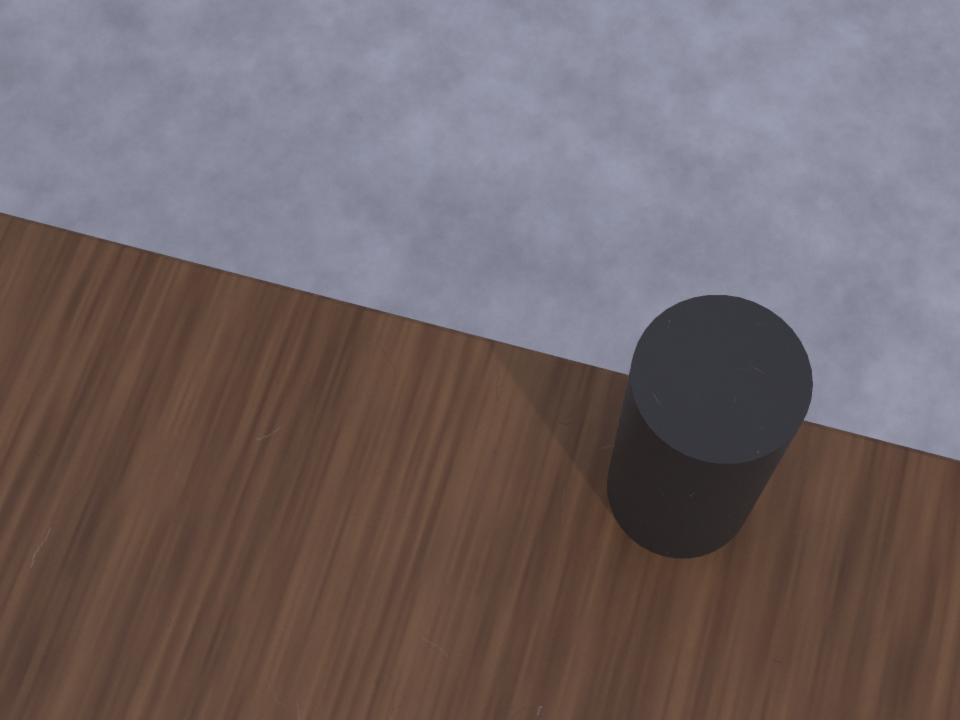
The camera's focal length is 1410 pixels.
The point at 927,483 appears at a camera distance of 15.9 in.
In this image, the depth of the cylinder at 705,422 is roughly 12.5 in.
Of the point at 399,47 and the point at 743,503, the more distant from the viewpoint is the point at 399,47.
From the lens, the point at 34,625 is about 15.5 in away.
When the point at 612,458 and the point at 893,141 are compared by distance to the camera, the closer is the point at 612,458.
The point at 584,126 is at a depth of 55.9 in.
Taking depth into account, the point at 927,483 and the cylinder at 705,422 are 4.6 in apart.
